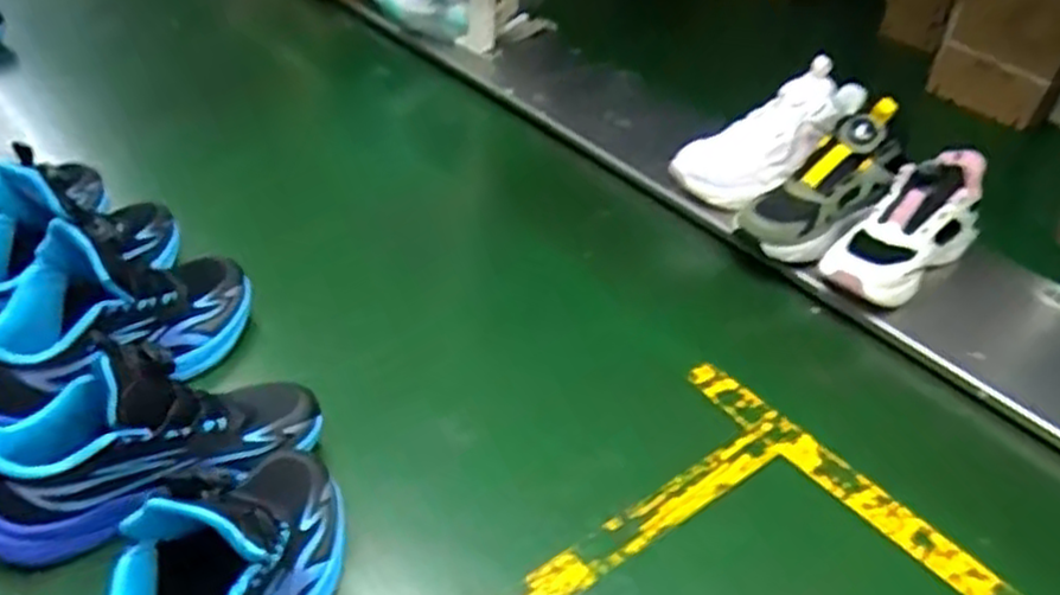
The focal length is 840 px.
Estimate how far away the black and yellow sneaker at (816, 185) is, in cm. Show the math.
Opposite edges: (746, 236), (897, 102)
Real size across the line of sight ≈ 23.0 cm
Size in the image = sqrt((897 - 746)^2 + (236 - 102)^2) = 202 px
Depth = focal length * real size / size in the image = 840 * 23.0 / 202 = 95.6 cm
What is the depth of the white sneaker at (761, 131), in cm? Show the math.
Opposite edges: (691, 194), (855, 82)
Real size across the line of sight ≈ 23.3 cm
Size in the image = sqrt((855 - 691)^2 + (194 - 82)^2) = 199 px
Depth = focal length * real size / size in the image = 840 * 23.3 / 199 = 98.4 cm
